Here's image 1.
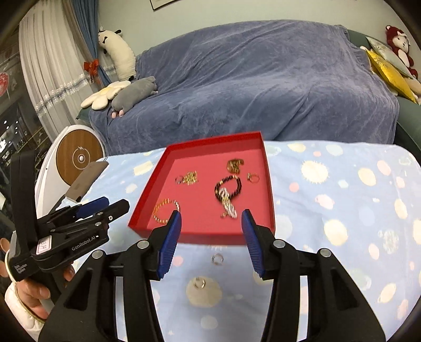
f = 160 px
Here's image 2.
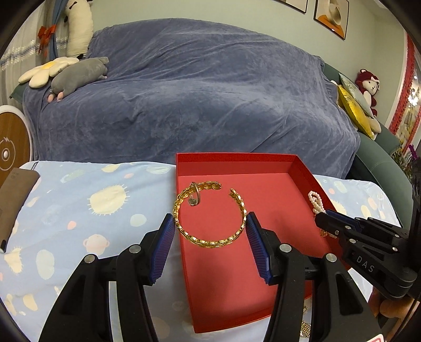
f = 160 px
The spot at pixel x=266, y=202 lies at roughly 10.5 inches from the camera.
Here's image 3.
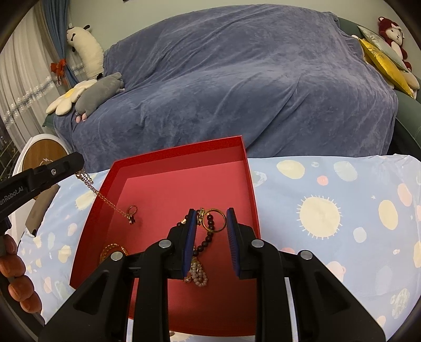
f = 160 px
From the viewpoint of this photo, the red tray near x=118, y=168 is 11.0 inches away.
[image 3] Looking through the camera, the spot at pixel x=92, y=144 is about 32.5 inches away.
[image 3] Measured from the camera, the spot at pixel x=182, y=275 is 2.6 inches away.
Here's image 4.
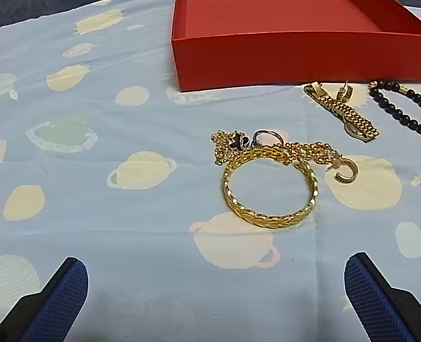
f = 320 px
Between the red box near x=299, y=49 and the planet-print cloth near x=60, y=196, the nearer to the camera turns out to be the planet-print cloth.
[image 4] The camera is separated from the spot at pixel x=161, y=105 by 10.1 inches.
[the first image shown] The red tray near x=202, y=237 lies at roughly 8.6 inches from the camera.
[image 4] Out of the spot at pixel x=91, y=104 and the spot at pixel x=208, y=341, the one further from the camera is the spot at pixel x=91, y=104.
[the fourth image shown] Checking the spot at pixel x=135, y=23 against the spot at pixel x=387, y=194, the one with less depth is the spot at pixel x=387, y=194.
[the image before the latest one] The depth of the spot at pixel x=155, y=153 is 10.2 inches.
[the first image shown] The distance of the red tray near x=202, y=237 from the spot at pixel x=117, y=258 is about 6.4 inches.
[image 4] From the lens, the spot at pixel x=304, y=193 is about 7.6 inches away.
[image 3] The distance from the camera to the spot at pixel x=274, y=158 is 10.6 inches.
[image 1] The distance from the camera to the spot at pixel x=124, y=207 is 6.9 inches.
